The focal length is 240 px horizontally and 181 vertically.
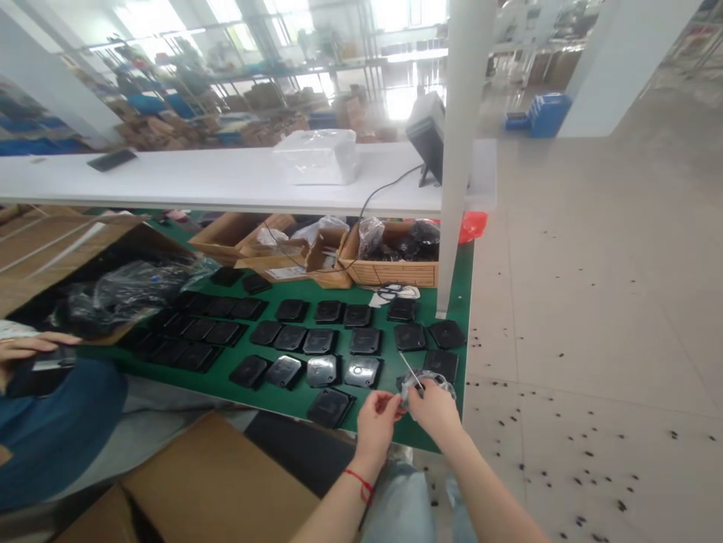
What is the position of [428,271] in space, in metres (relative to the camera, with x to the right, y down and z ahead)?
(0.184, 0.000, 0.639)

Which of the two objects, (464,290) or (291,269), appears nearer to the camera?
(464,290)

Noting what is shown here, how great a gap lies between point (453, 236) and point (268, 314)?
0.694 metres

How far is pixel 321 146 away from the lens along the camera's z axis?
1.283 ft

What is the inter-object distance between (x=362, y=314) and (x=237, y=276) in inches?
23.49

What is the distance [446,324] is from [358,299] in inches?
11.65

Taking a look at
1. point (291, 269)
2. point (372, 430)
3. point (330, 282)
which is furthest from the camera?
point (291, 269)

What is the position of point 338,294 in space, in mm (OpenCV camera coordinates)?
(-75, 105, 836)

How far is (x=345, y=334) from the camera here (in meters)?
0.732

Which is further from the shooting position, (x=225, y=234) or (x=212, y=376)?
(x=225, y=234)

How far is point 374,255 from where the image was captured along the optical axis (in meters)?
0.861

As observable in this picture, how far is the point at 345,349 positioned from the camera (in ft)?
2.306

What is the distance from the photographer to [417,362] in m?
0.582

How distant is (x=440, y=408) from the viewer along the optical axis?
1.253 ft

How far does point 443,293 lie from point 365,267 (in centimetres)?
25.5

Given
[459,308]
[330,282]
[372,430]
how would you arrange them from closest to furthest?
[372,430] < [459,308] < [330,282]

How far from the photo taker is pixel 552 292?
1.375 m

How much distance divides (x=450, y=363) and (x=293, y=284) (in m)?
0.642

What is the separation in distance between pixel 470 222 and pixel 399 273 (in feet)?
1.148

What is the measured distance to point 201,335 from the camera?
80.3cm

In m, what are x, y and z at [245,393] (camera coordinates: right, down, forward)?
(-0.300, 0.428, 0.664)

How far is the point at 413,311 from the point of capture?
2.251 ft
